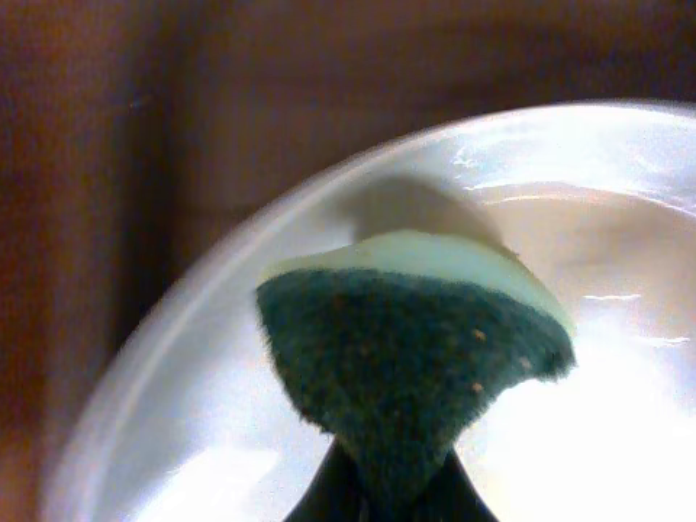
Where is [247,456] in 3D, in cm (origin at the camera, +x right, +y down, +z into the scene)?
(-2.1, 4.1, 10.1)

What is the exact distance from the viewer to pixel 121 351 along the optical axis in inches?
3.82

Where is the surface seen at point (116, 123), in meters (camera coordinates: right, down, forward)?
(-0.043, -0.026, 0.093)

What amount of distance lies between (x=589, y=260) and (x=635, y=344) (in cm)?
2.2

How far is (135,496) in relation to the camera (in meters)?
0.101

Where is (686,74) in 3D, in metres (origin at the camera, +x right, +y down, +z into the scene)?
(0.069, -0.038, 0.089)

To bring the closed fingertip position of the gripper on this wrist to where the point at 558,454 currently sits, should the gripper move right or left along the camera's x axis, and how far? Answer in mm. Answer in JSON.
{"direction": "right", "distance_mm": 38}

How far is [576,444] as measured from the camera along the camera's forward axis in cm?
10.0

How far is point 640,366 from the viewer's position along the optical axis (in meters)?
0.098

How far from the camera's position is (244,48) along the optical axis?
0.296 feet

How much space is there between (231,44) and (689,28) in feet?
0.300

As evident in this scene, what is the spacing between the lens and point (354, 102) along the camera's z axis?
9.1 cm

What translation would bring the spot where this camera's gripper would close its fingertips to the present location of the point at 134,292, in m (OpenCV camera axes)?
(-0.050, -0.028, 0.001)

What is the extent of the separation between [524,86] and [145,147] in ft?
0.243

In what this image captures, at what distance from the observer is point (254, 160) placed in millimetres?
93

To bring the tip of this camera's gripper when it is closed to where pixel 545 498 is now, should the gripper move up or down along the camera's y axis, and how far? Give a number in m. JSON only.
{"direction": "down", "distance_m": 0.020}

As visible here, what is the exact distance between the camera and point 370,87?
91 millimetres

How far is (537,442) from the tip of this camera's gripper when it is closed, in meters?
0.034

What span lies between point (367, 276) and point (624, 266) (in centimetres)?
5.7

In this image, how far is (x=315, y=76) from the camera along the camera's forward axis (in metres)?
0.091
